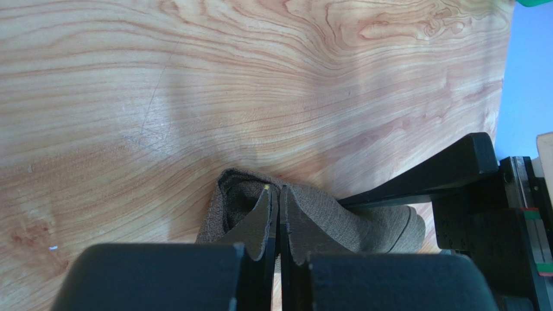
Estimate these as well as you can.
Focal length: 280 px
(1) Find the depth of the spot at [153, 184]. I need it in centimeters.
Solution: Approximately 13.5 centimeters
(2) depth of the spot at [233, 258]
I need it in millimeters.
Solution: Approximately 33 millimeters
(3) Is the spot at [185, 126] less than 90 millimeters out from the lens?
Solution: No
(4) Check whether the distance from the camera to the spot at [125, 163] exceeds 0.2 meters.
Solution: No
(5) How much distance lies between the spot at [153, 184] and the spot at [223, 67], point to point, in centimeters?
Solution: Approximately 7.0 centimeters
